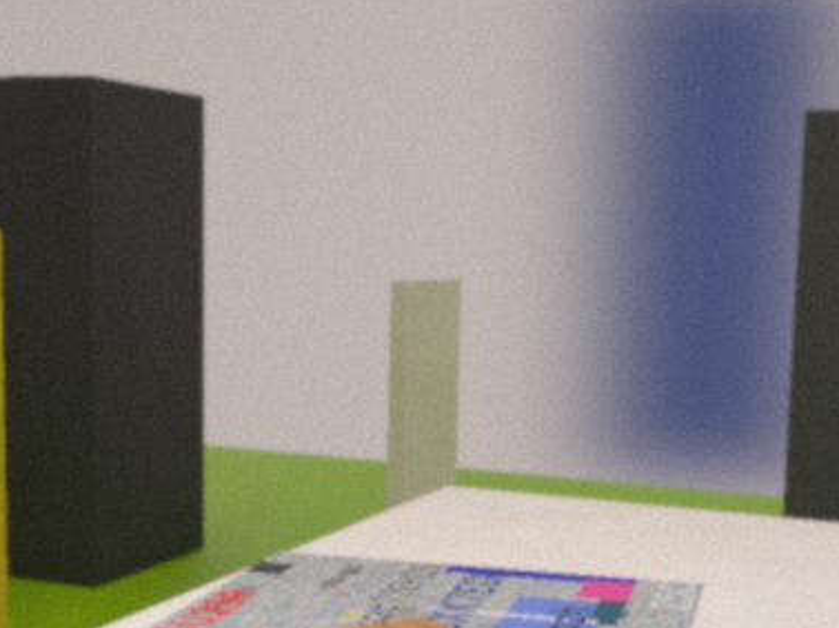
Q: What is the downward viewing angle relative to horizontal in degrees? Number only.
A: 3
